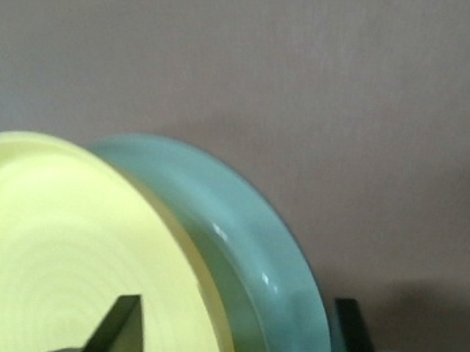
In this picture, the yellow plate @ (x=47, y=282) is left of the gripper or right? Easy: left.
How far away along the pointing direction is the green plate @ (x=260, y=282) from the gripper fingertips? Looks like 3.9 cm.
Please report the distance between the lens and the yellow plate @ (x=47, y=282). 23.7 cm.
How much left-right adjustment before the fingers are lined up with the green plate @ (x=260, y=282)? Roughly 0.5 cm right.
